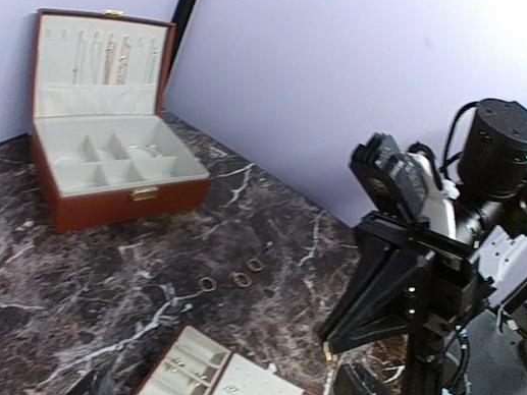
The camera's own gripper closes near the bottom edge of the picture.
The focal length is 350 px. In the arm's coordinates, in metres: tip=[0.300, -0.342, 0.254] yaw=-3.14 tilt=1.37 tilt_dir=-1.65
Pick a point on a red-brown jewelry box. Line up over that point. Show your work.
Red-brown jewelry box: pixel (110, 164)
Going straight down, the gripper lands: below the image
Gap right in the image ≈ -0.101 m
Gap up in the image ≈ 0.386 m
Image right, in the arm's axes = (cos(yaw), sin(yaw)) = (cos(-3.14), sin(-3.14)) = (-1.000, -0.002)
Image up, in the arm's axes = (-sin(yaw), cos(yaw)) = (0.002, -1.000)
Move = gap right * image right + gap up * image up = -0.101 * (-1.000, -0.002) + 0.386 * (0.002, -1.000) = (0.102, -0.386) m
New position = tip + move = (0.300, -0.342) + (0.102, -0.386) = (0.402, -0.728) m
Distance to move = sqrt(0.102^2 + (-0.386)^2) = 0.399 m
Lined up to begin with (within 0.02 m)? 0.399 >= 0.02, so no
